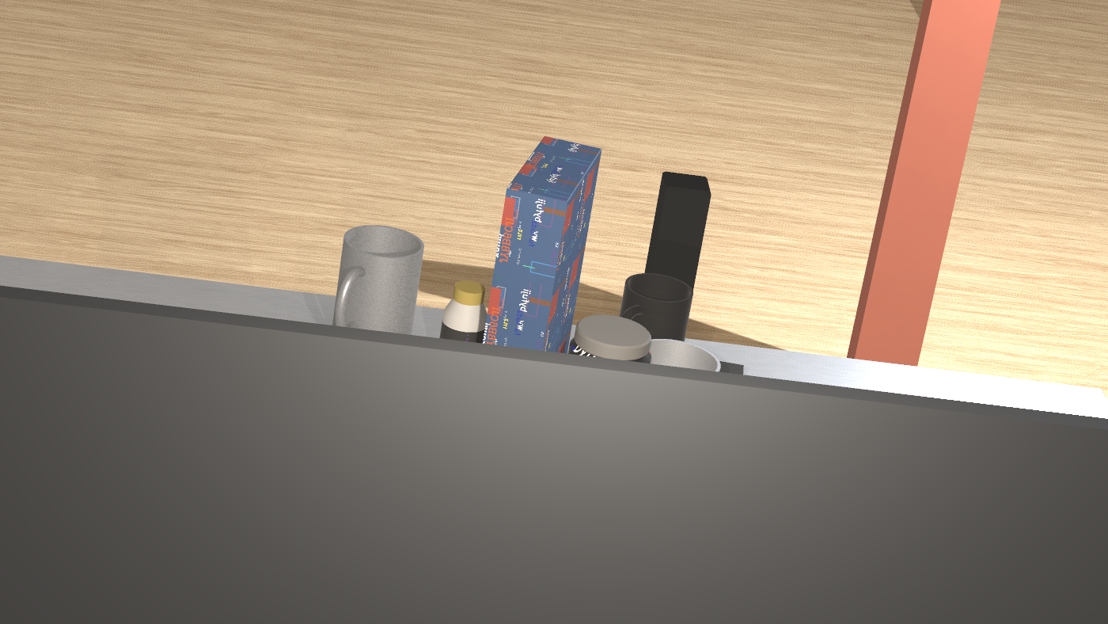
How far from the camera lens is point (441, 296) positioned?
14.593 ft

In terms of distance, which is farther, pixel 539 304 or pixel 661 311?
pixel 661 311

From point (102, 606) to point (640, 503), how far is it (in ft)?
1.387

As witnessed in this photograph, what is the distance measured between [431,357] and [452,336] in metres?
0.609

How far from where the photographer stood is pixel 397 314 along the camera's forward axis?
2.666 metres

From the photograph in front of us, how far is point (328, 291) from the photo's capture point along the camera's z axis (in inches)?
173.12

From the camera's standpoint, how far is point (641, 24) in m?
5.937

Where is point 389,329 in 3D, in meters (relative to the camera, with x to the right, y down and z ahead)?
(-0.161, 0.018, 2.669)

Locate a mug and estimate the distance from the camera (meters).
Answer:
[378, 279], 2.643 meters

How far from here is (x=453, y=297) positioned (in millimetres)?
2626

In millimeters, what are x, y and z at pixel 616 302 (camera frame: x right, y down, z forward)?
(105, -17, 4536)

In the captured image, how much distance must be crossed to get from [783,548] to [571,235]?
0.565 m

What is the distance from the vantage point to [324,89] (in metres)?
5.261

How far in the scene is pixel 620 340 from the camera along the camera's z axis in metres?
2.434

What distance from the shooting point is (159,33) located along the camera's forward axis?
5.409m

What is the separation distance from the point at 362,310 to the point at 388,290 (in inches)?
1.37

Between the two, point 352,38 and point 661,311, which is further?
point 352,38

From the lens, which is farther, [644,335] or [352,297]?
[352,297]
